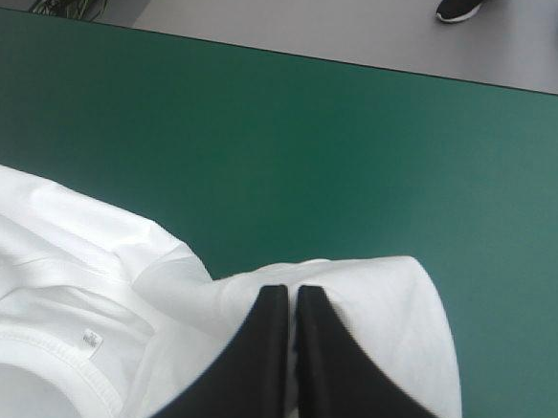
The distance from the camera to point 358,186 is 426 mm.
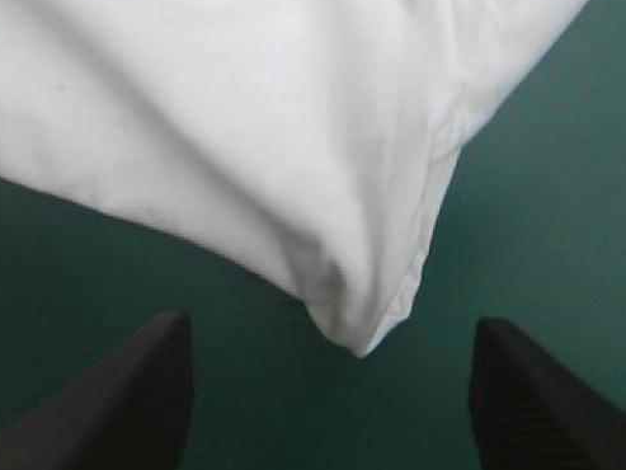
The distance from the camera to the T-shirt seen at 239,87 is 188 mm.
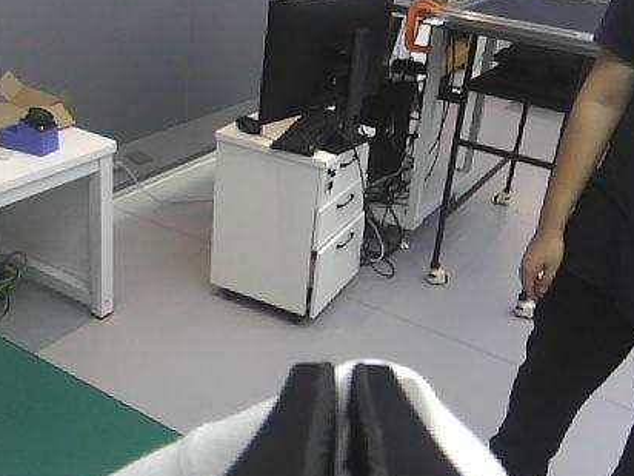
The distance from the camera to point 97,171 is 2365 mm.
